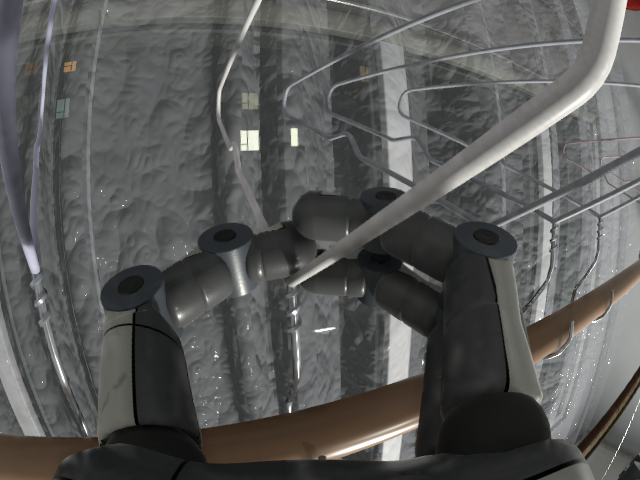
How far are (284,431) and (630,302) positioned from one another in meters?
1.92

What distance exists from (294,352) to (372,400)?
0.04m

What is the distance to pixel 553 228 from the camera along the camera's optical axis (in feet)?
0.58

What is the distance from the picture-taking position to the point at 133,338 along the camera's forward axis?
2.45 inches

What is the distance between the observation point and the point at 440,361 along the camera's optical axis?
0.243ft

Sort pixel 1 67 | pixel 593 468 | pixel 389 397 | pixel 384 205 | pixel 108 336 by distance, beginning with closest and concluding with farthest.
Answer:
pixel 1 67, pixel 108 336, pixel 384 205, pixel 389 397, pixel 593 468

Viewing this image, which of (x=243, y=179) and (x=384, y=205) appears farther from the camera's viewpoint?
(x=243, y=179)

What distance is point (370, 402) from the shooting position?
128mm

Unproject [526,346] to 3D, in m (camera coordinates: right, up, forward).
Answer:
(0.037, -0.019, 0.049)

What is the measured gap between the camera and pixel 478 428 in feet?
0.12

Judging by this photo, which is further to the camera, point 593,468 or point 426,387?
point 593,468

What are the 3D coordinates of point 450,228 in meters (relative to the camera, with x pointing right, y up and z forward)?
(0.034, 0.003, 0.081)

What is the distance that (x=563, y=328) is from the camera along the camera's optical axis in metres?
0.18

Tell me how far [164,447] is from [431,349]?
6.8 centimetres

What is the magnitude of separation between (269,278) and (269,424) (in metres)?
0.06

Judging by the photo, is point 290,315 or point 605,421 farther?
point 605,421

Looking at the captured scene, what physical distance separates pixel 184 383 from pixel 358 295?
6.7 cm

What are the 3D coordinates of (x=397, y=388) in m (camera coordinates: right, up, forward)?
(0.036, -0.068, 0.137)

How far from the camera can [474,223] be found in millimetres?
82

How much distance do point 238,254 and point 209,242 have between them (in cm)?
1.1

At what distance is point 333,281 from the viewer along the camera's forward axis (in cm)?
11.0

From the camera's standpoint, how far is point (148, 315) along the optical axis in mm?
70

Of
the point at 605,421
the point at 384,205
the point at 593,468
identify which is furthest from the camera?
the point at 593,468
